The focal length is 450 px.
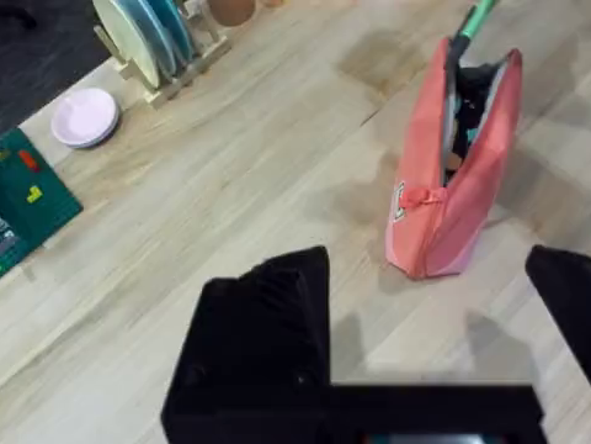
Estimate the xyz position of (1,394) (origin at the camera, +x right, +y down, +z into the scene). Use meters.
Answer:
(-0.286, 0.168, 0.457)

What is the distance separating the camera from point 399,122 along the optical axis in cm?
49.3

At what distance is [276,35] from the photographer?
1.876 feet

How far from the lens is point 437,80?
1.327 feet

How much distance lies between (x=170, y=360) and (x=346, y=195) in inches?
9.42

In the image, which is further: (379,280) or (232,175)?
(232,175)

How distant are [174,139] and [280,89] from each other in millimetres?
138

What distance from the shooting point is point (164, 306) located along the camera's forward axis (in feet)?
1.513

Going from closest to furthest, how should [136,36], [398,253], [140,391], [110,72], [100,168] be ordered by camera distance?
[398,253] < [140,391] < [136,36] < [100,168] < [110,72]

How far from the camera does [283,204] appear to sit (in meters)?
0.480

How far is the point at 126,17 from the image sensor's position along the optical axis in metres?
0.473

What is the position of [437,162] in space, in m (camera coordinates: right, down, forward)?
(0.118, -0.049, 0.364)

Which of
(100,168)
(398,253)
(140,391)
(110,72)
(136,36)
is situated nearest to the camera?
(398,253)

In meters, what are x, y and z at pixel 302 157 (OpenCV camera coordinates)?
(0.008, -0.072, 0.498)

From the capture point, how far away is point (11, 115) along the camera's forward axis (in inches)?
70.91

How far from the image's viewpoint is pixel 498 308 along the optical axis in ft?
1.315

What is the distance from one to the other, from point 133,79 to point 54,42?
1625mm

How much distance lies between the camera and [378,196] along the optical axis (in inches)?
18.26

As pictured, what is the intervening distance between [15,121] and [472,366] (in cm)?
192.3

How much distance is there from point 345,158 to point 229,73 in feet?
0.627

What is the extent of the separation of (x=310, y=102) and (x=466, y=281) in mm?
265

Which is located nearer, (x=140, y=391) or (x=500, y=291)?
(x=500, y=291)

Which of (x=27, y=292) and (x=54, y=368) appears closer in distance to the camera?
(x=54, y=368)
